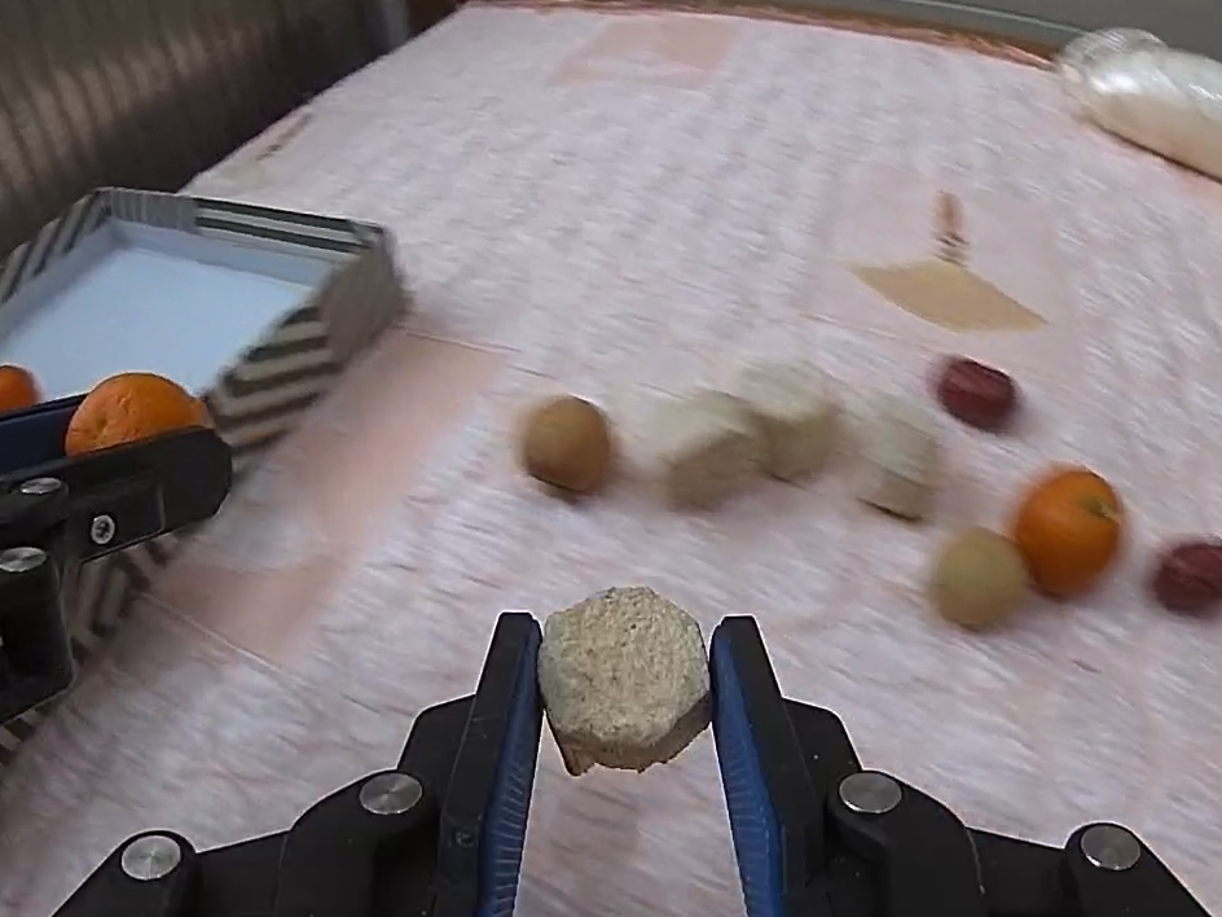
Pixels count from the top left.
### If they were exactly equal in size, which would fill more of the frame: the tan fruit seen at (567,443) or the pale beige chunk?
the pale beige chunk

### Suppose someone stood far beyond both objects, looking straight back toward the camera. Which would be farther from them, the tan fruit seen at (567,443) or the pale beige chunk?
the pale beige chunk

